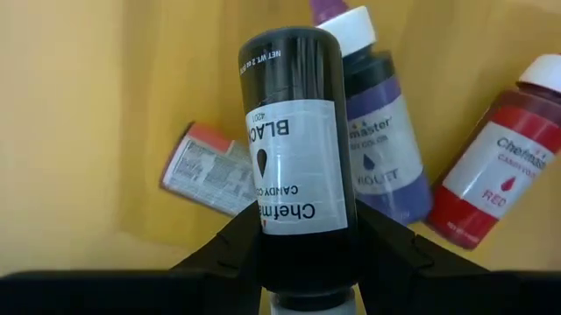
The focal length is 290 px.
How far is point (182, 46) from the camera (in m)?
0.129
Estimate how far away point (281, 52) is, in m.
0.077
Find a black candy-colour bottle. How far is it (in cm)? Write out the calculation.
Position in the image: (294, 141)
Edges: (253, 176), (350, 168)
Apparent size = sqrt((350 - 253)^2 + (176 - 168)^2) = 97 px
True size: about 2.8 cm
Depth = focal length * true size / apparent size = 290 * 2.8 / 97 = 8.4 cm
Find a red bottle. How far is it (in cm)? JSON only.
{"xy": [495, 176], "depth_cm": 12.8}
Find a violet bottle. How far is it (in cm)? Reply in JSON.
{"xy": [381, 141], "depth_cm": 11.6}
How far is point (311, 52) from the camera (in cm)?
7.8
